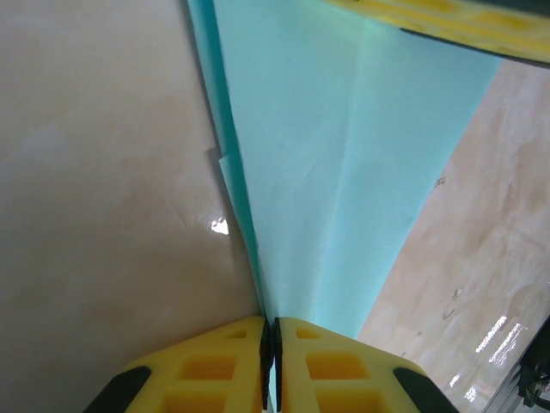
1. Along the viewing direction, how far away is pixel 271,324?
92 millimetres, roughly.
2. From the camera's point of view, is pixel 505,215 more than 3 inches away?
yes
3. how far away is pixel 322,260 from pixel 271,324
My estimate is 23 millimetres.
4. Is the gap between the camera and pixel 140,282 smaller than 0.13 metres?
yes
